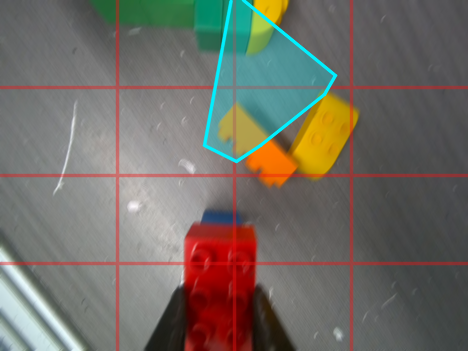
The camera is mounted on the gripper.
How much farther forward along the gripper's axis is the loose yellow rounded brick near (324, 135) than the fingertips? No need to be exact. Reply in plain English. 91mm.
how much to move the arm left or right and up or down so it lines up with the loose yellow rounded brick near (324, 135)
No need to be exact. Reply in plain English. 77mm to the right and 46mm up should do it.
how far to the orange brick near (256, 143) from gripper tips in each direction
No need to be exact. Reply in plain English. To get to the orange brick near (256, 143): 23mm to the right, 44mm up and 78mm forward.
